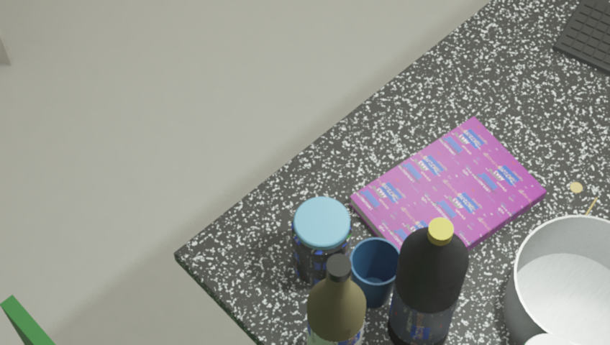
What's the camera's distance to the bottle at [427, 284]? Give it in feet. around 4.3 feet
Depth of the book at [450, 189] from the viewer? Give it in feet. around 5.4 feet
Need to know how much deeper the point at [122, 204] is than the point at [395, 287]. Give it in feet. around 3.8 feet
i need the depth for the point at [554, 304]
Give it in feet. around 5.1 feet
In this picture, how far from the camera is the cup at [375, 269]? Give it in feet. around 5.1 feet
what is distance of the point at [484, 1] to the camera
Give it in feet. around 9.5 feet
